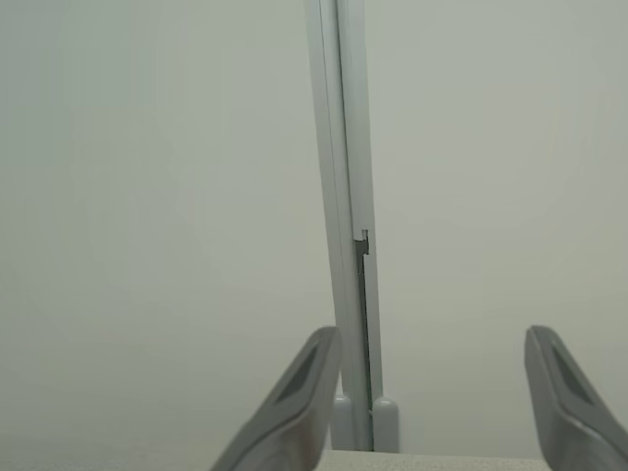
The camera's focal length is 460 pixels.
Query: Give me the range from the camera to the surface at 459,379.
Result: It's 60.6 cm away.
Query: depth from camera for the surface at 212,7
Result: It's 63.9 cm away.
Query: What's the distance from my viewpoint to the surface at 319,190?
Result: I'd say 63.4 cm.
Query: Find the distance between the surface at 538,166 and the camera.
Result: The depth is 52.9 cm.
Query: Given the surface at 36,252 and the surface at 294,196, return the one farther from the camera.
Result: Looks like the surface at 36,252.
